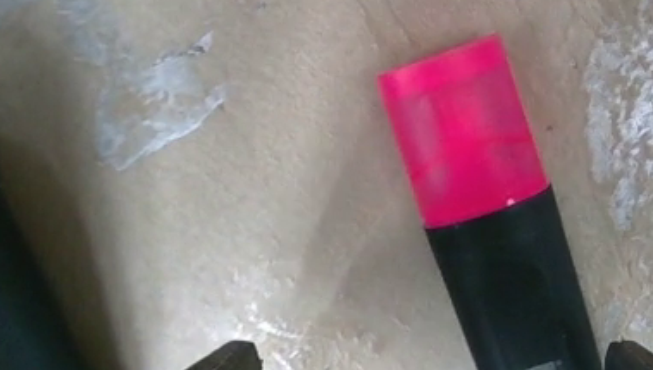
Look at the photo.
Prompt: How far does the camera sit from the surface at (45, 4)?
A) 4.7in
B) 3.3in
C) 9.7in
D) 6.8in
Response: D) 6.8in

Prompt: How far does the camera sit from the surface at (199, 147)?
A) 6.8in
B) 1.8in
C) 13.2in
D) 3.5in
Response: A) 6.8in

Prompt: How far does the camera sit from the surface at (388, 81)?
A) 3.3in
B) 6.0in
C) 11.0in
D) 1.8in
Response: B) 6.0in

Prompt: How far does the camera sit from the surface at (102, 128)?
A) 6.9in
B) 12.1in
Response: A) 6.9in

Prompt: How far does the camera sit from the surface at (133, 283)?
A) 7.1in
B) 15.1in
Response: A) 7.1in

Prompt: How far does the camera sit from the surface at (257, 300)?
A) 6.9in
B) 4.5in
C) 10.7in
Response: A) 6.9in

